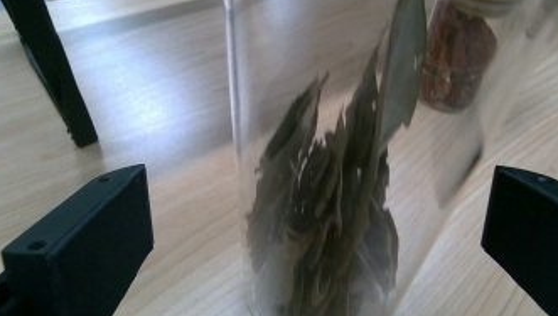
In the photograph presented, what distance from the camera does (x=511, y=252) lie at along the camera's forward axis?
3.52 inches

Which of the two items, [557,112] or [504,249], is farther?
[557,112]

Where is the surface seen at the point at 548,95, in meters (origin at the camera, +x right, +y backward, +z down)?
(0.258, -0.344, -0.060)

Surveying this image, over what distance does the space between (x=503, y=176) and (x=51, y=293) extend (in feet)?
0.33

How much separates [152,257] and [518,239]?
18.6 centimetres

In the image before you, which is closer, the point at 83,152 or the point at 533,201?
the point at 533,201

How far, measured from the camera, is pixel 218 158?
0.898 feet

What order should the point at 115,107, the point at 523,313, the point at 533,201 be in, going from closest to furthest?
the point at 533,201, the point at 523,313, the point at 115,107

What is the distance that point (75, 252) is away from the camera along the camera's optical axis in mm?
65

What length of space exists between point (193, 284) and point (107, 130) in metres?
0.16

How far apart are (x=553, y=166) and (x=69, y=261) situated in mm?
324

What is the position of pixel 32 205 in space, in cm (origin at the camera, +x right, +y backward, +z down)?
(-16.0, -23.7, 3.1)

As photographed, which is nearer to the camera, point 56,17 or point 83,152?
point 83,152

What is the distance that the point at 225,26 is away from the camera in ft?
1.42

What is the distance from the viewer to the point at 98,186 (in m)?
0.08

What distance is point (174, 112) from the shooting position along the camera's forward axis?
31.2 cm

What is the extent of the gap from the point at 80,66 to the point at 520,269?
0.39 meters

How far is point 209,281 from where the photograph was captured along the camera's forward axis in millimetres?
204

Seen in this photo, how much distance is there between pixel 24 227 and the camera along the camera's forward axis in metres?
0.22

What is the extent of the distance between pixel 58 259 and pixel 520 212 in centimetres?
9.8

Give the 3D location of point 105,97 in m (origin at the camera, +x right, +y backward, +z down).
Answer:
(-0.154, -0.323, -0.054)

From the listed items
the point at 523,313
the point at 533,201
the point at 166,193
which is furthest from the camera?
the point at 166,193

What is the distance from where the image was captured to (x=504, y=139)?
0.30 m
